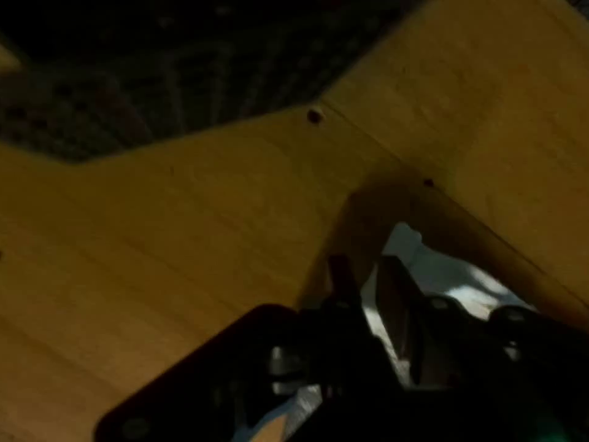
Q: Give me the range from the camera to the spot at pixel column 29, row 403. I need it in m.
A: 0.228
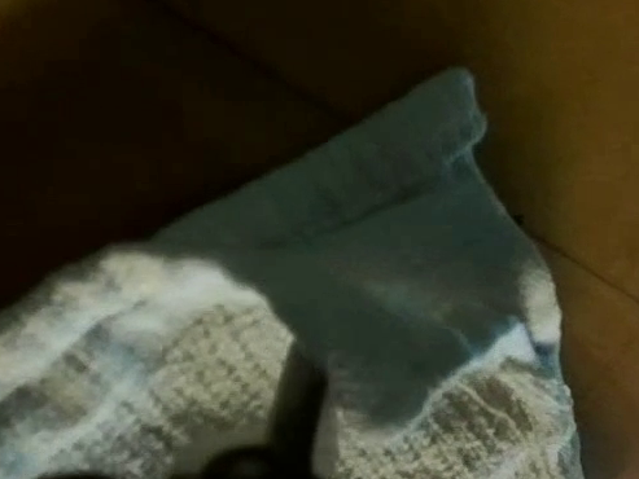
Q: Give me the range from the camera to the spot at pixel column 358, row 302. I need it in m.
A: 0.160
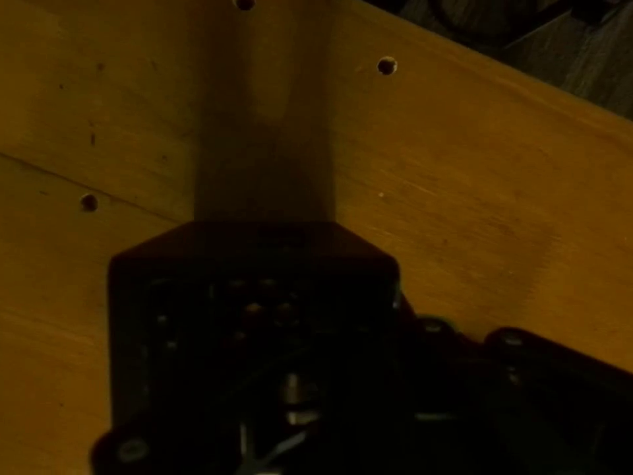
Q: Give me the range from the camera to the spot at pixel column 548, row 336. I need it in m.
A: 0.288
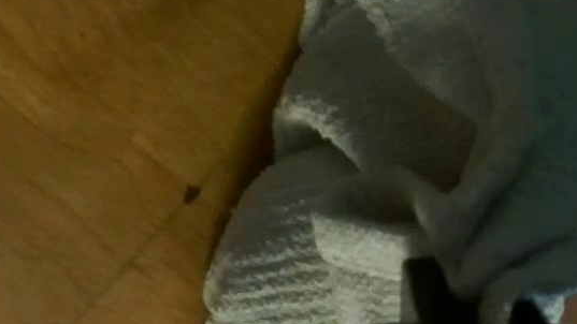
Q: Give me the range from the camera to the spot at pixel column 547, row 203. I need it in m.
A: 0.155
